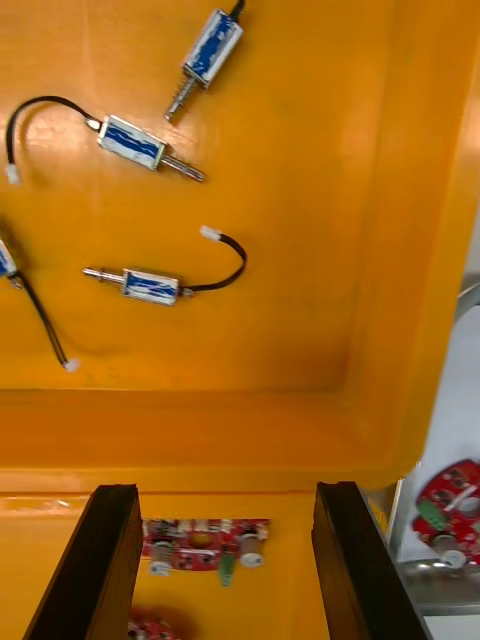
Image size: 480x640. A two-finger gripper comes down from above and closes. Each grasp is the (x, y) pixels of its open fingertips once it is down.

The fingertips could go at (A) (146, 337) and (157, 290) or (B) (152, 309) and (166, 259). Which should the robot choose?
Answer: B

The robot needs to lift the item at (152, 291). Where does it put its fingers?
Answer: [[128, 310], [136, 247]]

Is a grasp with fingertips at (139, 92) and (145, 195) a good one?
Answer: Yes

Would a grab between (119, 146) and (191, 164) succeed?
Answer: No

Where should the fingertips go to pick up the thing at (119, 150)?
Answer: [[141, 189], [171, 120]]

